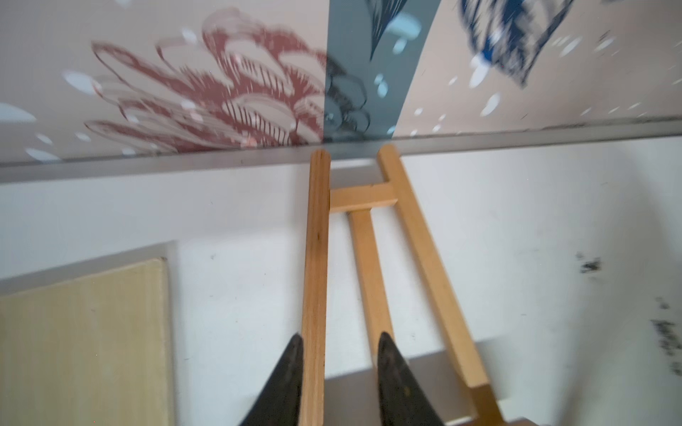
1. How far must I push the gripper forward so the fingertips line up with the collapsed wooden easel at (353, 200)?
13.1 centimetres
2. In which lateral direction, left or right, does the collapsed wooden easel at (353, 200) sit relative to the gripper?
Right
